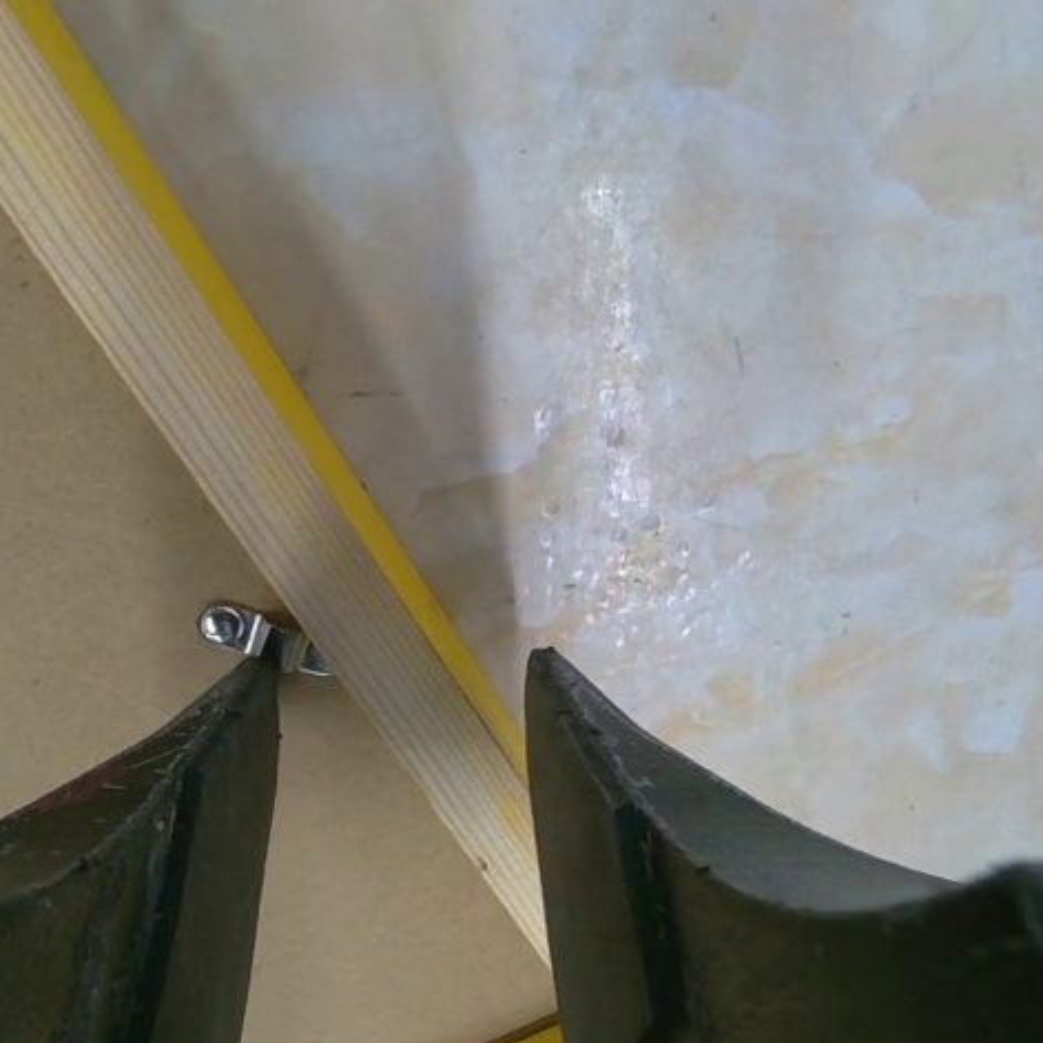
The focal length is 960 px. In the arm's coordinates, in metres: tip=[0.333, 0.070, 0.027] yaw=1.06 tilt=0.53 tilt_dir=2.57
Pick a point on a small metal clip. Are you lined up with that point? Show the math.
Small metal clip: at (233, 625)
Spot straight below the gripper: (400, 669)
Offset right in the picture: about -0.027 m
Offset up in the picture: about 0.003 m
Picture right, in the arm's axes = (cos(yaw), sin(yaw)) = (cos(1.06), sin(1.06)) = (0.489, 0.872)
Picture up, in the arm's axes = (-sin(yaw), cos(yaw)) = (-0.872, 0.489)
Move = offset right * picture right + offset up * picture up = -0.027 * (0.489, 0.872) + 0.003 * (-0.872, 0.489) = (-0.016, -0.022) m
Goal = tip + move = (0.333, 0.070) + (-0.016, -0.022) = (0.317, 0.048) m
Length of the move = sqrt((-0.016)^2 + (-0.022)^2) = 0.027 m
Lined up (within 0.02 m)? 0.027 >= 0.02, so no
